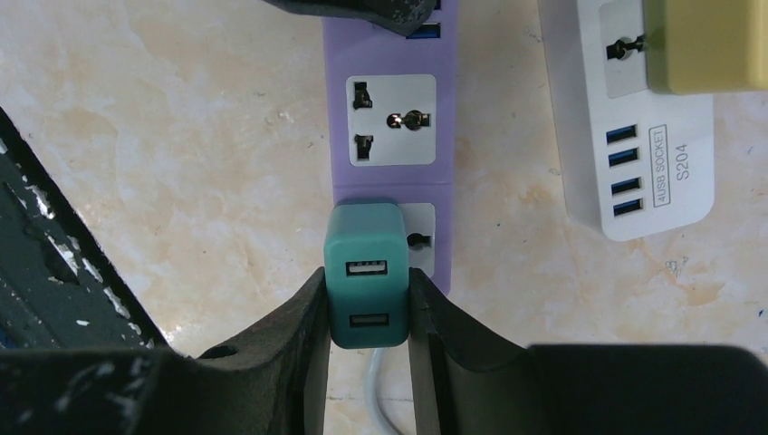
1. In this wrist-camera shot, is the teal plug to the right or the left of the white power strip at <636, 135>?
Left
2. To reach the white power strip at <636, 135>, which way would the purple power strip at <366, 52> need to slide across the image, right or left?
Right
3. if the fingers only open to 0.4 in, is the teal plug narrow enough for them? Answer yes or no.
No
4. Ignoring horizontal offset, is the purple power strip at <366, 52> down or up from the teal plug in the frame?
Up
